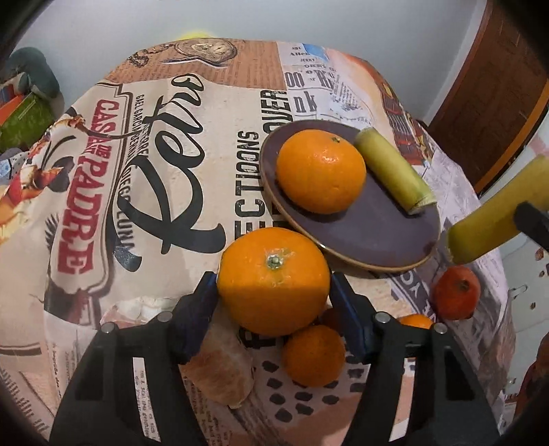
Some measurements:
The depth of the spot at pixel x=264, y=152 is 6.9 inches.
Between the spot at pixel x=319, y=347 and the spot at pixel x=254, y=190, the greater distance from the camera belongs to the spot at pixel x=254, y=190.
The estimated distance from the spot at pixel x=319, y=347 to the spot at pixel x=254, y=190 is 4.9 inches.
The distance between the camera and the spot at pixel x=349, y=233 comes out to 6.2 inches.
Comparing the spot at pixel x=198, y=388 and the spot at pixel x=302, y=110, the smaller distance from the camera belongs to the spot at pixel x=198, y=388.
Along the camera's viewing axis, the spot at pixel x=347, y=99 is 11.6 inches out.
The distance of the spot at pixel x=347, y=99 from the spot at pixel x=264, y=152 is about 8.9 inches.
